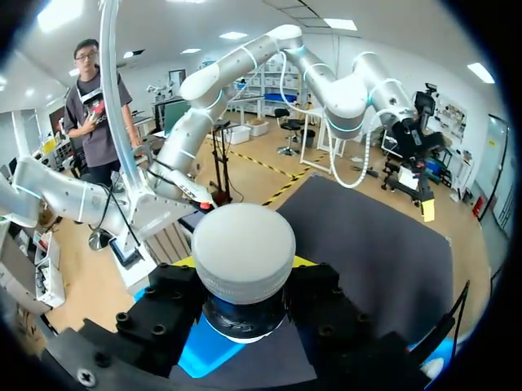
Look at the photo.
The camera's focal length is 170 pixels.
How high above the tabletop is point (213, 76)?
34.7 cm
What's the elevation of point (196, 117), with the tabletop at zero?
21.5 cm
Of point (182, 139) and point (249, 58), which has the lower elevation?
Point (182, 139)
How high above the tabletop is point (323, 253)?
0.0 cm
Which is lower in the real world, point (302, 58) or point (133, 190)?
Point (133, 190)
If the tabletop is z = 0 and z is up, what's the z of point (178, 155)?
11.9 cm
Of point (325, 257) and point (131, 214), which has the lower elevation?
Point (325, 257)
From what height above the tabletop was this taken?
33.7 cm
